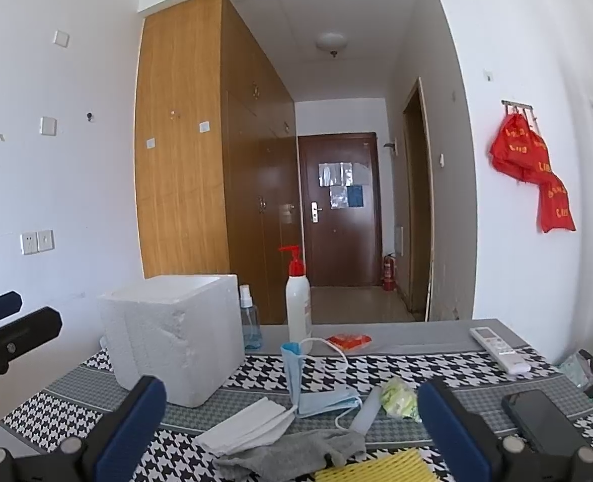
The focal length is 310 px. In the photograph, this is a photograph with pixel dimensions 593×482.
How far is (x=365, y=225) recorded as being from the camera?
12.958ft

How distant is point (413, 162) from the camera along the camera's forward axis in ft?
8.893

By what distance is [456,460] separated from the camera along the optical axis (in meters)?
0.062

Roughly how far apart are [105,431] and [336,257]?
13.194 feet

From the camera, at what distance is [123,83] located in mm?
1490

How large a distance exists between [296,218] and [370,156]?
1271 mm

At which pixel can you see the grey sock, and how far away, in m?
(291,454), 0.274 m

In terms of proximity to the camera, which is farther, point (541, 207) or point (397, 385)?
point (541, 207)

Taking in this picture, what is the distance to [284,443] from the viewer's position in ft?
0.968

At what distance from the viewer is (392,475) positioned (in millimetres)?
220

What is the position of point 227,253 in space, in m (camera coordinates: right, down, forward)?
(-0.366, 0.061, 1.625)

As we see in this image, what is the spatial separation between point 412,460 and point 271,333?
0.453m

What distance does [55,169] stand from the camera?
3.503ft

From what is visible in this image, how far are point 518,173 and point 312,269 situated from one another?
3.136 meters

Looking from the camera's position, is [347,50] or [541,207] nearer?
[541,207]

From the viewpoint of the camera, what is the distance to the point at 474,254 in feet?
4.400

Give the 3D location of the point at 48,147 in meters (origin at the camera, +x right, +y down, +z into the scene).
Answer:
(-1.096, -0.480, 1.013)
